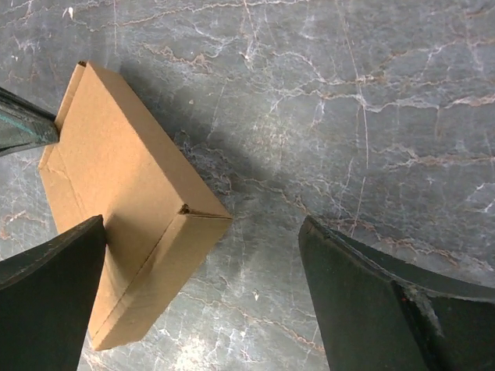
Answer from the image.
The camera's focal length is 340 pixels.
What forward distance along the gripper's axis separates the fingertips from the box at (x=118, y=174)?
1.9 centimeters
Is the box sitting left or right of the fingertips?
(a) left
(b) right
a
